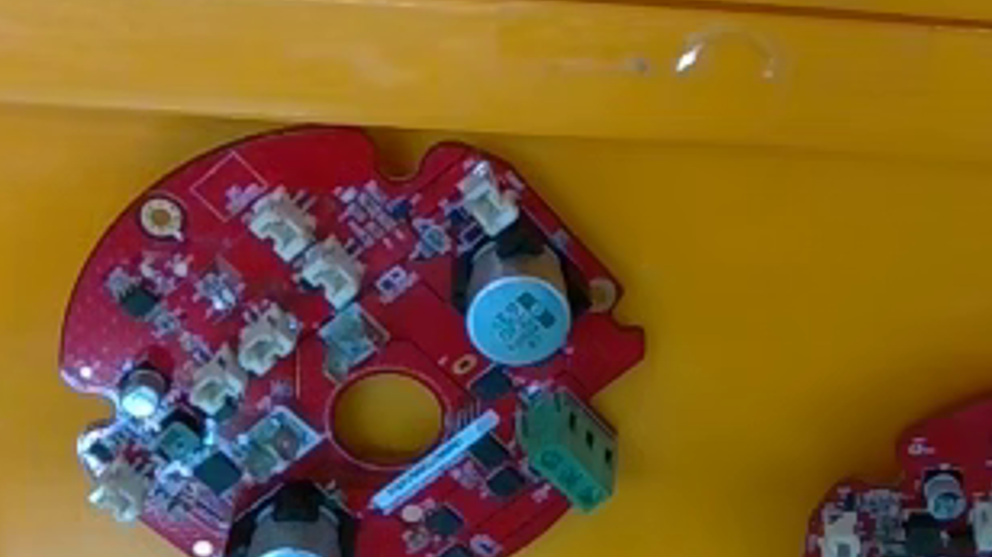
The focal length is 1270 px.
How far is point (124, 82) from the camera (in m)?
0.14
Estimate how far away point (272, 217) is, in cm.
19.4
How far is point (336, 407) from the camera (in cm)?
21.8
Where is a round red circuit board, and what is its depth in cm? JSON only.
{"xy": [194, 272], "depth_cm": 19.9}
